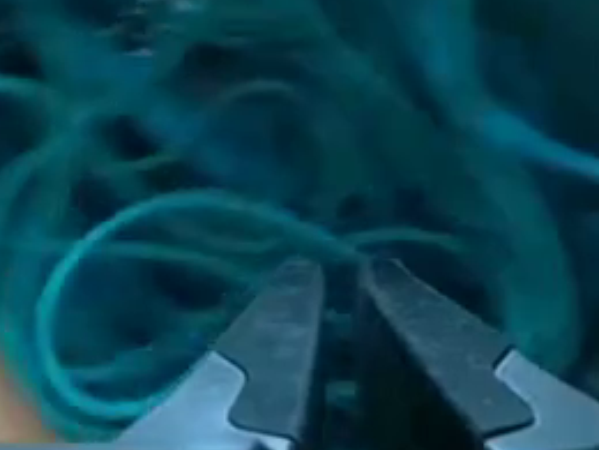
[INFO] pixel (210, 418) distance to camera (mm): 62
[INFO] camera range to pixel (21, 326) (mm): 113
[INFO] direct distance pixel (134, 310)–pixel (176, 185) (mm): 21
